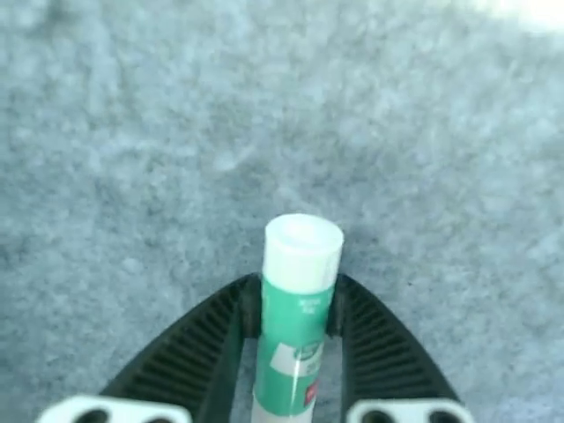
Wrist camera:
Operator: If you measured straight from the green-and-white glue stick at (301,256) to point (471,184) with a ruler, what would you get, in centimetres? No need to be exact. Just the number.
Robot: 5
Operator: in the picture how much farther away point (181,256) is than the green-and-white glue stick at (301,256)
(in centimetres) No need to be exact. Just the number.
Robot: 2
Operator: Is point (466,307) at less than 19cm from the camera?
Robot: Yes.
